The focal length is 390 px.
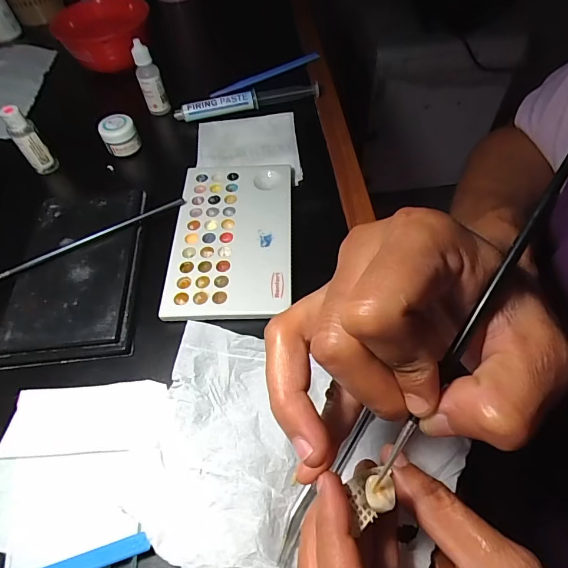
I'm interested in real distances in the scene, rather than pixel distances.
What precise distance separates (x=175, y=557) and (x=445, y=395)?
0.514 feet

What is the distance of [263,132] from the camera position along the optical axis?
0.39m

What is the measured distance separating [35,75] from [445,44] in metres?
0.99

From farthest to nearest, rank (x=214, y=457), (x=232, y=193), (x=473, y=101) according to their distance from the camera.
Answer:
(x=473, y=101), (x=232, y=193), (x=214, y=457)

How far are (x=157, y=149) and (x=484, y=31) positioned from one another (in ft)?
3.26

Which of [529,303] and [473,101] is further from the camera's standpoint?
[473,101]

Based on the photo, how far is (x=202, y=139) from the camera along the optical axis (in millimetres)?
382

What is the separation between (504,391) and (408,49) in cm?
115.1

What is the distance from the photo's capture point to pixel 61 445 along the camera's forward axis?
234mm

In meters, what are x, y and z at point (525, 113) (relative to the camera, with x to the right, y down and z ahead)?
(0.194, -0.137, 0.316)

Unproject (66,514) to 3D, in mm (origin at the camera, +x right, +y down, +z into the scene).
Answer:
(-118, 125, 215)

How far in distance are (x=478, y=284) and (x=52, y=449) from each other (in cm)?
24.6

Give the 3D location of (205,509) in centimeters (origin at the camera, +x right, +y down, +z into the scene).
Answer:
(-4.1, 11.8, 20.7)

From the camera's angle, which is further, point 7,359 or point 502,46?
point 502,46

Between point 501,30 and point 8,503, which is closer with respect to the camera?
point 8,503

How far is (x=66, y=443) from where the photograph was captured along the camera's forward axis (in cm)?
23.5

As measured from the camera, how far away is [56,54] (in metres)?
0.50

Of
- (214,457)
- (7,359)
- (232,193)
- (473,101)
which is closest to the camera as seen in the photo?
(214,457)

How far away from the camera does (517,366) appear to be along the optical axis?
130 mm

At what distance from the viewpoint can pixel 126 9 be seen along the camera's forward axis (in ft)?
1.53

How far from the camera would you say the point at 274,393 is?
144mm

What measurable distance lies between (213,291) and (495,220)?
0.607 ft

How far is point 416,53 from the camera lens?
104.3 cm
